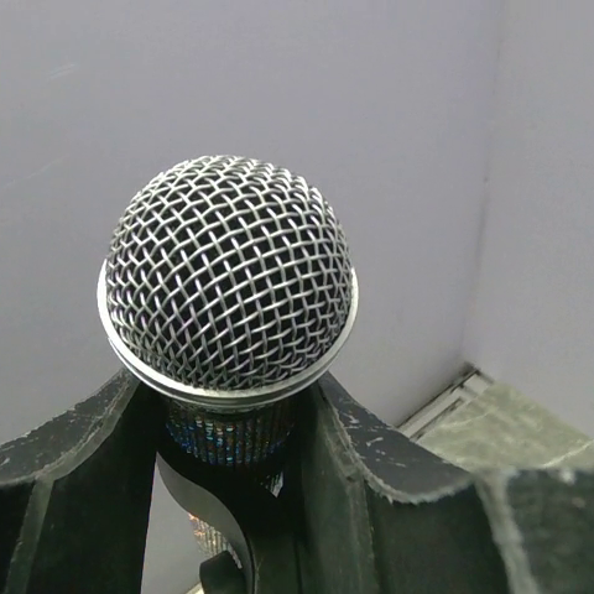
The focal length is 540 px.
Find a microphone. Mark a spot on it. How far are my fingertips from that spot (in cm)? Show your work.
Where the fingertips would meet: at (235, 363), depth ≈ 14.9 cm
Microphone: at (227, 277), depth ≈ 9.2 cm
Ahead = object depth - fingertip depth = 9.2 - 14.9 = -5.7 cm
Right of the fingertips ≈ 0.1 cm
Down from the fingertips ≈ -2.1 cm
Distance = sqrt(ahead^2 + right^2 + down^2) = sqrt((-5.7)^2 + 0.1^2 + (-2.1)^2) = 6.1 cm
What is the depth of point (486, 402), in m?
0.607
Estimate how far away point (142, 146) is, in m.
0.303
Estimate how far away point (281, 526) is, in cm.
12.6
